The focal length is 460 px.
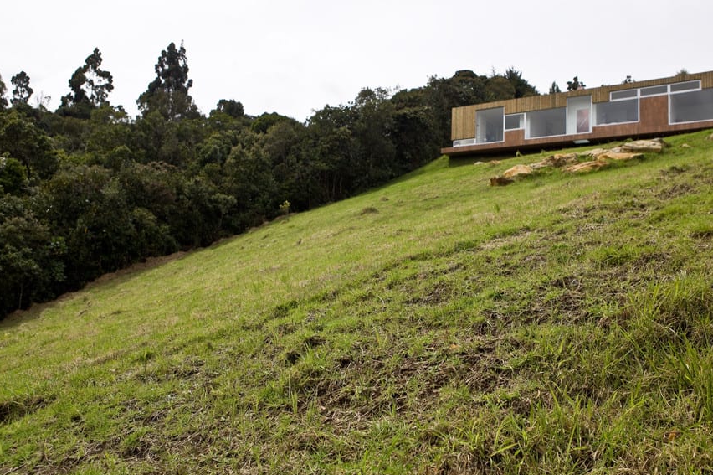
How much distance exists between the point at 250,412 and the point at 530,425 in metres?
2.56

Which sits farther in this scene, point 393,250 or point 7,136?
point 7,136

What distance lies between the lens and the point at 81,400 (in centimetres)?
573

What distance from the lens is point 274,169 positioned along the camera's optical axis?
3445 centimetres

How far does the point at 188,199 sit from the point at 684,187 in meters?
26.9

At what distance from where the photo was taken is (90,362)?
7493 millimetres

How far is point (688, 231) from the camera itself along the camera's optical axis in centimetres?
580

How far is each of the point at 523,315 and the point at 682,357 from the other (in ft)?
5.06

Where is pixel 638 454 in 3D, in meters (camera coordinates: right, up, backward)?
(1.74, -1.33, -2.77)

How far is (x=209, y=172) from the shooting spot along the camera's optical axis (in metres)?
33.4

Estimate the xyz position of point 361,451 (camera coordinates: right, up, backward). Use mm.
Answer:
(46, -1620, -3531)

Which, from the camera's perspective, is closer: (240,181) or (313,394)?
(313,394)

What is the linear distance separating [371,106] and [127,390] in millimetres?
33318

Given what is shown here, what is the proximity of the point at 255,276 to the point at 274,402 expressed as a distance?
7904 mm

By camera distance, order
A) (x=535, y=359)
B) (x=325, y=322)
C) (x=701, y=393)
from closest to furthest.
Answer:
(x=701, y=393) → (x=535, y=359) → (x=325, y=322)

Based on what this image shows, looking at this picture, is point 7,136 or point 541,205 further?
point 7,136

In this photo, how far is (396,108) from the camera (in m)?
43.6

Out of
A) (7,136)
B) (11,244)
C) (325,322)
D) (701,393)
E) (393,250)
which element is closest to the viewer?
(701,393)

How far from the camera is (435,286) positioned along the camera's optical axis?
20.9ft

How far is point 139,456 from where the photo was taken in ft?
13.8

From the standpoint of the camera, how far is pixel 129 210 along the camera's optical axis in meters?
26.4

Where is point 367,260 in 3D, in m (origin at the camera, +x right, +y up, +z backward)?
(0.24, -0.47, -9.26)

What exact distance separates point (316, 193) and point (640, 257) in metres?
30.2
